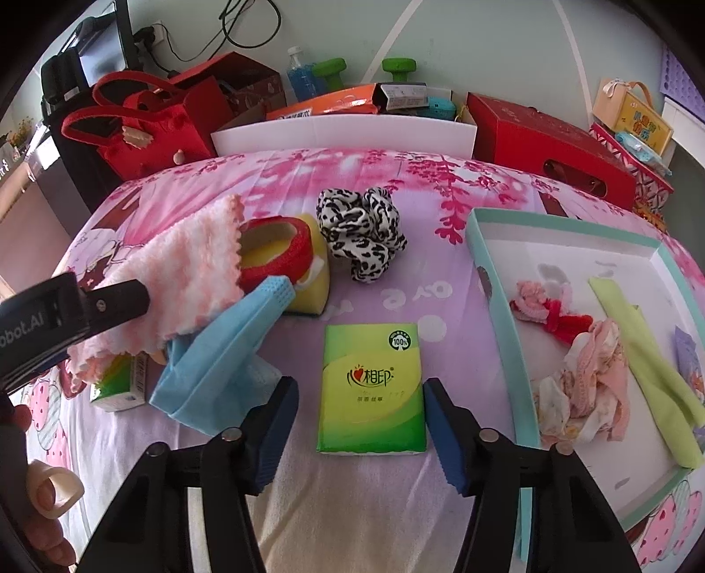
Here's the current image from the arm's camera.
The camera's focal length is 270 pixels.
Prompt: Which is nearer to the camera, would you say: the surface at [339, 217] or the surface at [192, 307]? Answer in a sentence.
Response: Checking the surface at [339, 217] against the surface at [192, 307], the one with less depth is the surface at [192, 307].

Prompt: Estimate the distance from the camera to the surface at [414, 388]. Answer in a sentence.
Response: The z-distance from the camera to the surface at [414, 388] is 116 millimeters.

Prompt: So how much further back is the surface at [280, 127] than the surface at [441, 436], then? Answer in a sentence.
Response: The front-to-back separation from the surface at [441, 436] back to the surface at [280, 127] is 224 millimeters.

